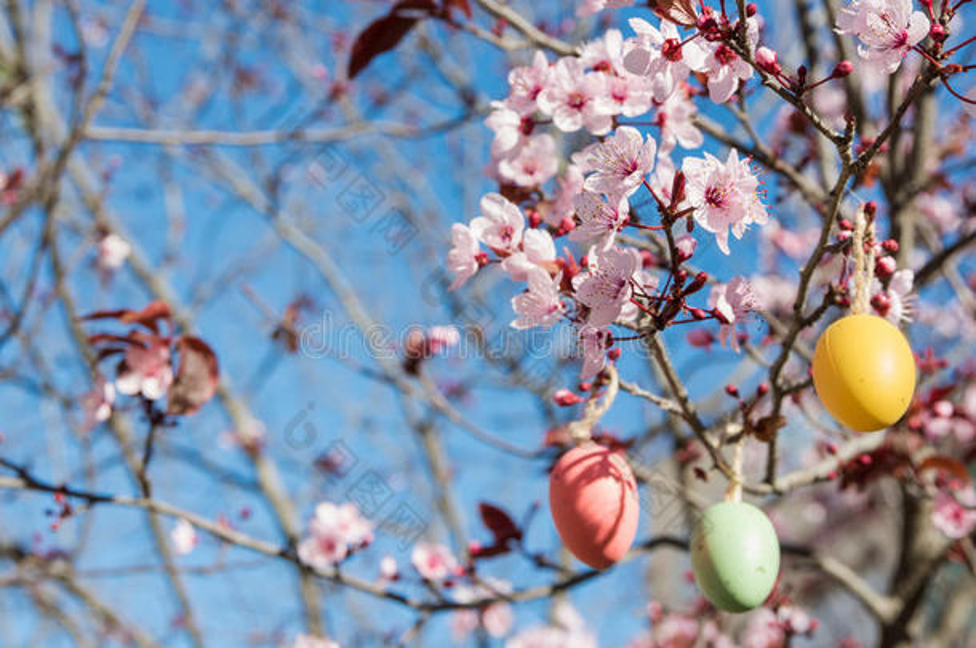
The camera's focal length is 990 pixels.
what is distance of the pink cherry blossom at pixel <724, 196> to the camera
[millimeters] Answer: roughly 290 mm
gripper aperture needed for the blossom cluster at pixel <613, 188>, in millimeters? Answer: roughly 84 mm
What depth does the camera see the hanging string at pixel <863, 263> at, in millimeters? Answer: roughly 295 mm
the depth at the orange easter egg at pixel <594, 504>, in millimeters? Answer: roughly 308 mm
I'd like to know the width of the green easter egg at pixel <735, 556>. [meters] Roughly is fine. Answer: roughly 0.03 m
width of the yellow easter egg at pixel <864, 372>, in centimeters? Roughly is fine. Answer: roughly 3 cm
